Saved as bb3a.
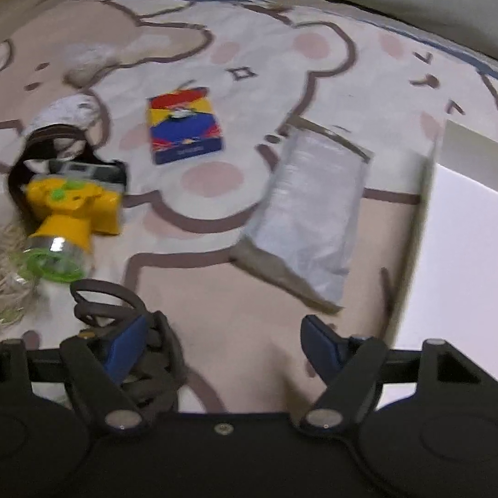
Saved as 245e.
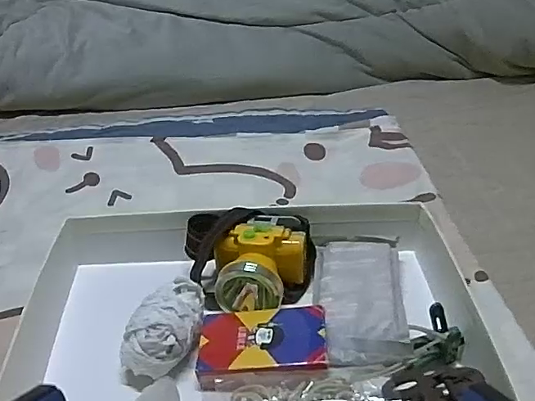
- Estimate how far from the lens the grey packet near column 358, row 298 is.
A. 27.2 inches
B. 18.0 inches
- B
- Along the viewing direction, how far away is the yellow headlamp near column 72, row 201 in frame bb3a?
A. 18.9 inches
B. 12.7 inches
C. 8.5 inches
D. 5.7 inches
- C
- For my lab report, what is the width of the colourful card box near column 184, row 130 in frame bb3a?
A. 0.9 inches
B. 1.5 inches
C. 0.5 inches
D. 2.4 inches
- D
